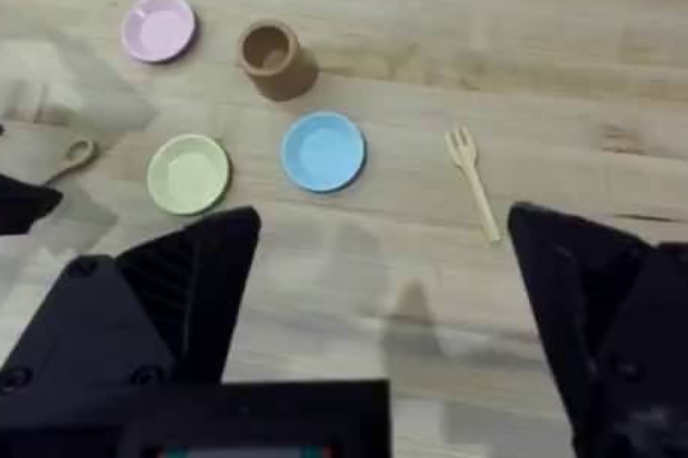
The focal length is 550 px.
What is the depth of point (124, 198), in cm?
54.1
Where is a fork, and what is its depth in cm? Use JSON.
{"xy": [460, 145], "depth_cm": 51.8}
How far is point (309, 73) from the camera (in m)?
0.539
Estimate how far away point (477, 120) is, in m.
0.527
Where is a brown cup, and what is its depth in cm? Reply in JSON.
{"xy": [278, 64], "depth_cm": 49.8}
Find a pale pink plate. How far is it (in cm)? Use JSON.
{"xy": [158, 29], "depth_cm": 58.4}
